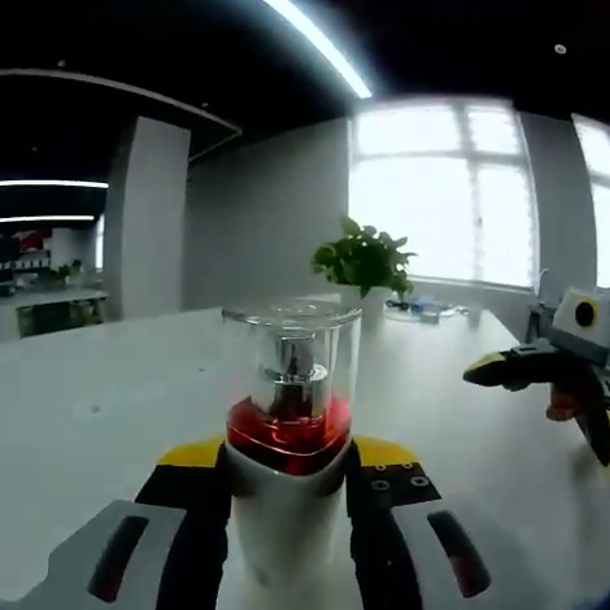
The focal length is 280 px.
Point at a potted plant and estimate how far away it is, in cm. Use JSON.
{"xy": [364, 260], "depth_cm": 84.2}
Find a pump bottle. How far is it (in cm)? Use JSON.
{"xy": [287, 506], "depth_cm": 8.3}
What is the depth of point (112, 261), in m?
2.327
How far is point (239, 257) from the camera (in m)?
3.062
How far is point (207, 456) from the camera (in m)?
0.092
